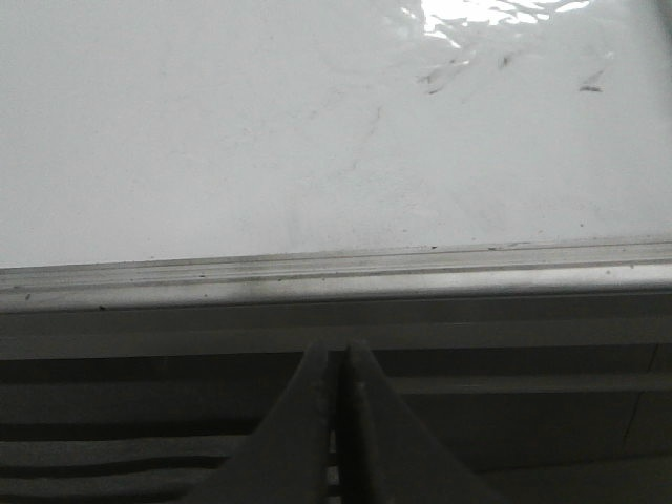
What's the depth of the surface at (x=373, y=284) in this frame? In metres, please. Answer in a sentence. Measured from the camera, the surface at (x=373, y=284) is 0.214m away.
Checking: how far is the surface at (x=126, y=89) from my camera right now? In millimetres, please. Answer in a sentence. In camera coordinates, the surface at (x=126, y=89) has a depth of 238mm.
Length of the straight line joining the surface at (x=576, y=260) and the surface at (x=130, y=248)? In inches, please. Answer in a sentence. The surface at (x=576, y=260) and the surface at (x=130, y=248) are 7.4in apart.
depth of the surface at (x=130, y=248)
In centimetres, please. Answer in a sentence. The distance between the lens and the surface at (x=130, y=248) is 23.2cm.
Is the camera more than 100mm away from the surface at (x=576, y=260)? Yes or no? Yes.
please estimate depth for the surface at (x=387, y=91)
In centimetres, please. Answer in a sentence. The surface at (x=387, y=91) appears at a camera distance of 22.3cm.
